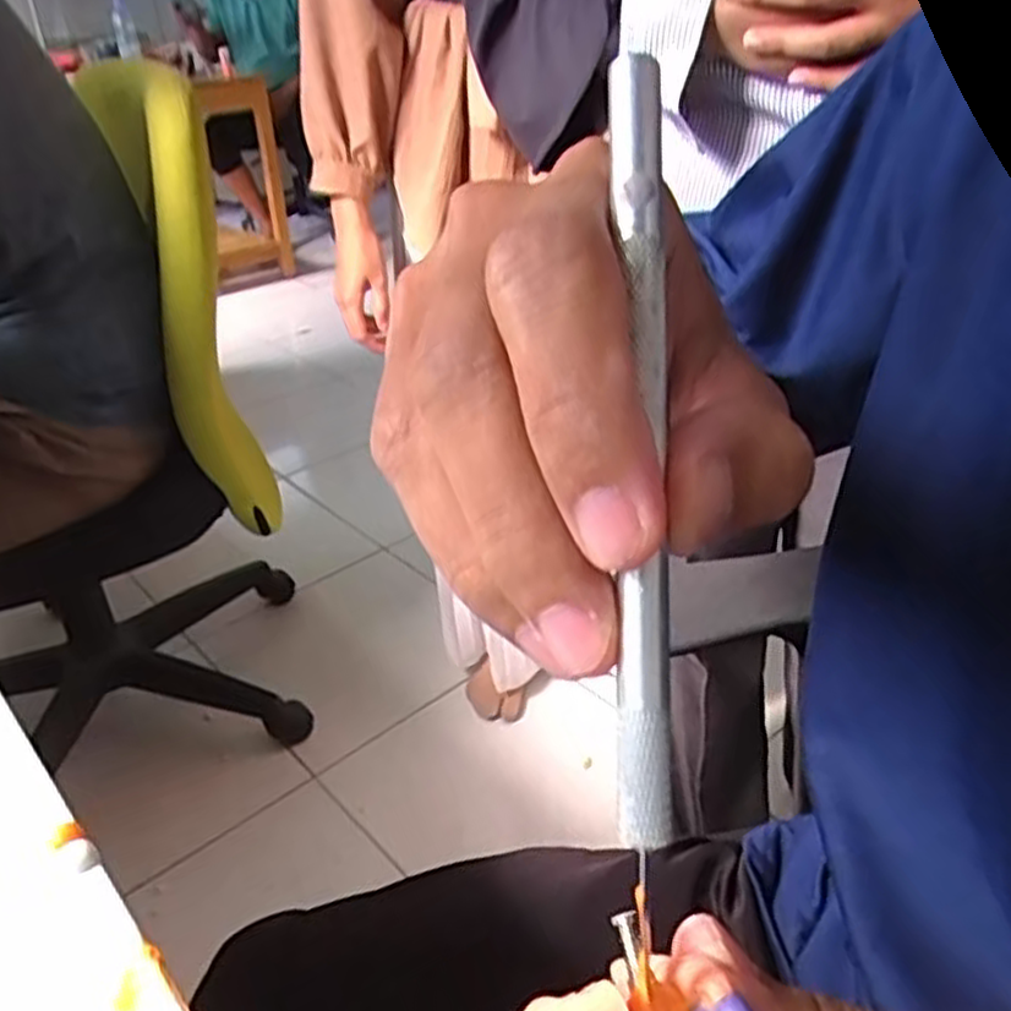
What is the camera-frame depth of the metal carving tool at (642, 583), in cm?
12.9
